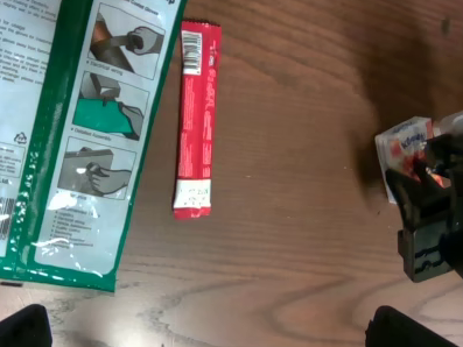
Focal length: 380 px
Operator: Robot self-check: advance 8.3 cm in gripper direction; still short of the green packet near (67, 56)? True or false?
Robot: true
Operator: quick check: the green packet near (67, 56) left or right of the tool tip
Robot: left
Operator: Compute the distance along the gripper's forward axis from the finger tips to the red stick packet near (201, 33).
Robot: 24.7 cm
Operator: how far sideways is the red stick packet near (201, 33) from the tool tip
Robot: left by 0.4 cm
